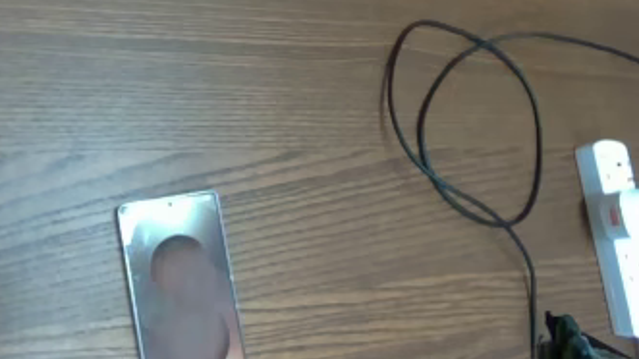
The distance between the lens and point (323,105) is 55.9 centimetres.
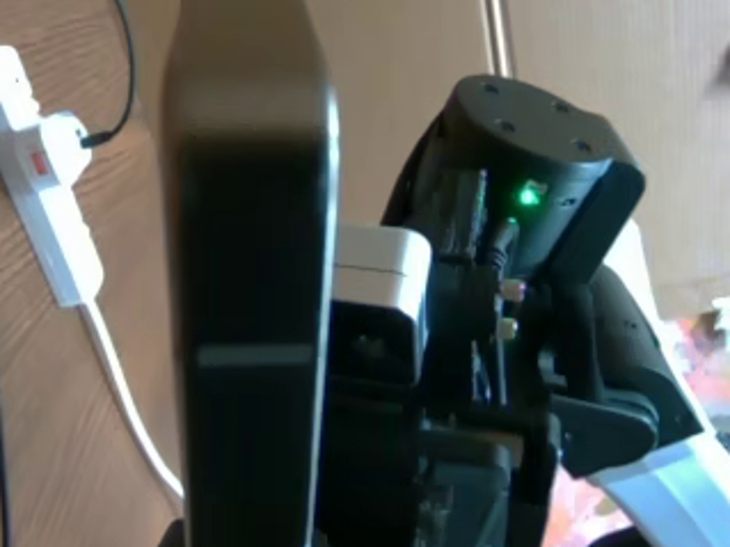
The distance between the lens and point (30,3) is 64.4 centimetres.
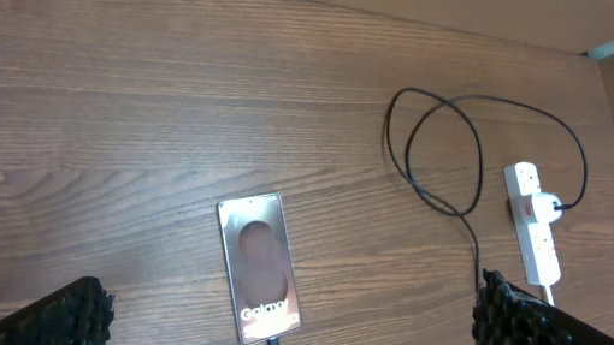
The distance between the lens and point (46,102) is 39.5 centimetres.
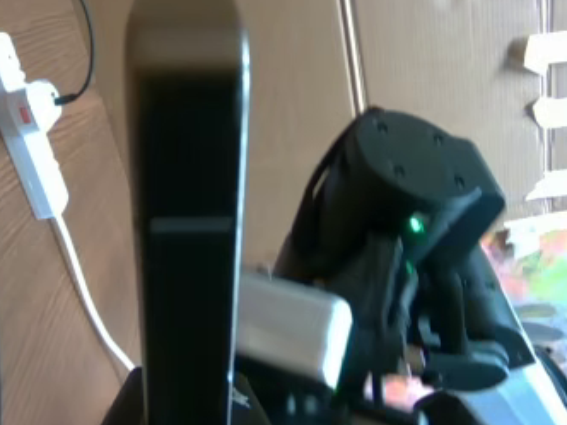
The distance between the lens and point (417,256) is 25.4 centimetres.
